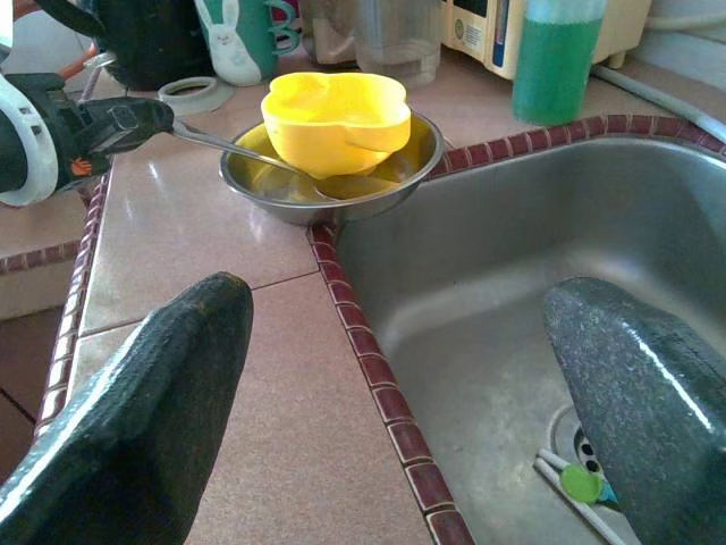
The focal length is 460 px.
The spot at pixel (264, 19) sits 49 cm from the camera.
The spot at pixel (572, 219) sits 44 cm from the camera.
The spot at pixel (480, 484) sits 33 cm from the camera.
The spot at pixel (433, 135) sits 32 cm from the camera.
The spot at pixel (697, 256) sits 38 cm from the camera.
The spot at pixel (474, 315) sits 44 cm from the camera.
